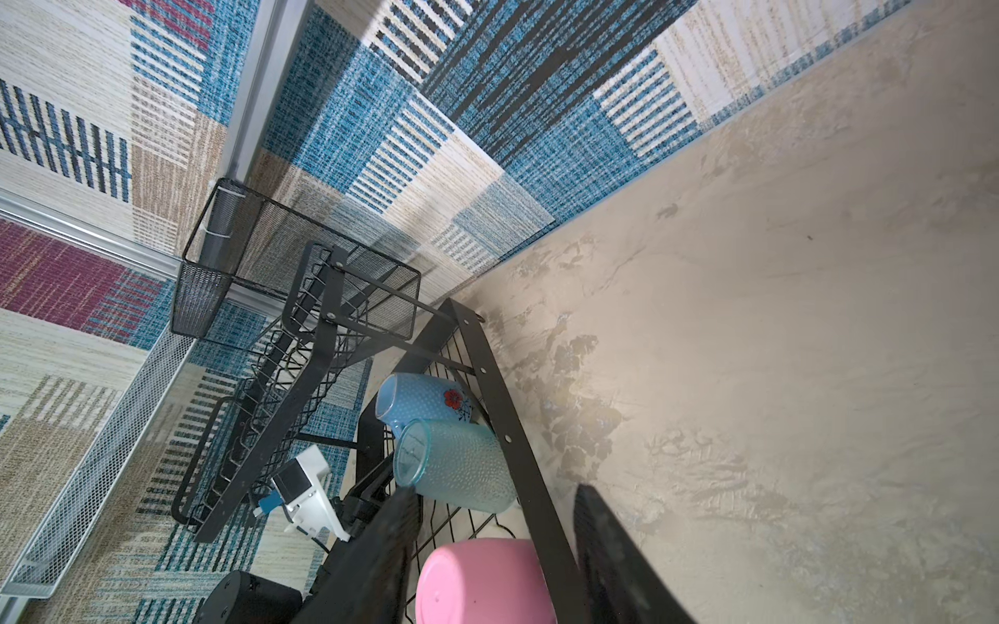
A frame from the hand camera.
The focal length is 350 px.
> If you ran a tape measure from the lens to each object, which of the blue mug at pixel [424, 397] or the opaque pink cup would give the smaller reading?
The opaque pink cup.
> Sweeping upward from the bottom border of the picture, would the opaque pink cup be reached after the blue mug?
No.
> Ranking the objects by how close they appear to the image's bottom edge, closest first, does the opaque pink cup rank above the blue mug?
Yes.
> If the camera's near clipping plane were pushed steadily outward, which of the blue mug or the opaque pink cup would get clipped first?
The opaque pink cup.
